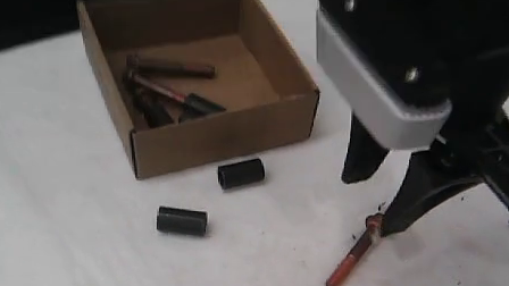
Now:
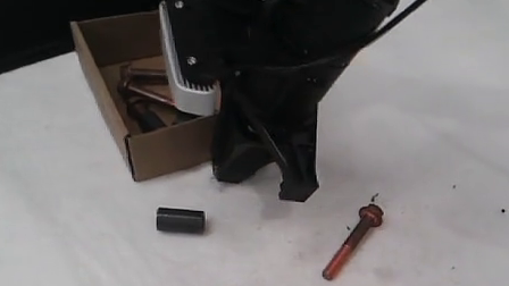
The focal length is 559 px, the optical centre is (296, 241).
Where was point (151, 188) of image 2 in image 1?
[154, 187]
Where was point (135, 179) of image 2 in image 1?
[138, 177]
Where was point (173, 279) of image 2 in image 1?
[172, 283]
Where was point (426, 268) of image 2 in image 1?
[432, 283]
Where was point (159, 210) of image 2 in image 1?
[160, 209]
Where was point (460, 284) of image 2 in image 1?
out of view
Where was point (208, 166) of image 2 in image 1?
[214, 166]
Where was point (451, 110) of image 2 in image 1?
hidden
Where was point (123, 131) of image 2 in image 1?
[128, 124]
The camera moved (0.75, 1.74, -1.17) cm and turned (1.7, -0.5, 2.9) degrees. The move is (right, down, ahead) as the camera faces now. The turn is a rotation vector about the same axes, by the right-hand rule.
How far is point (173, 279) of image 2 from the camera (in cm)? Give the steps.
Same point in image 1: (172, 283)
Lens distortion: small
Without the rotation = (172, 283) rotated by (-1.7, 0.5, -2.9) degrees = (179, 306)
Shift in y = 306 − 279 = 27 px
Pixels from centre = 306 − 241 = 65 px
Depth = (focal length × move down − pixels from centre × move ahead) ÷ shift = (559 × 1.74 − 65 × (-1.17)) ÷ 27 = (972.66 − (-76.05)) ÷ 27 = 1048.71 ÷ 27 = 38.8 cm
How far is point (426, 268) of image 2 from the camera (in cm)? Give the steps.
Same point in image 1: (432, 283)
Lens distortion: small
Without the rotation = (432, 283) rotated by (-1.7, 0.5, -2.9) degrees = (440, 293)
Shift in y = 293 − 268 = 25 px
Pixels from centre = 293 − 241 = 52 px
Depth = (focal length × move down − pixels from centre × move ahead) ÷ shift = (559 × 1.74 − 52 × (-1.17)) ÷ 25 = (972.66 − (-60.84)) ÷ 25 = 1033.5 ÷ 25 = 41.3 cm
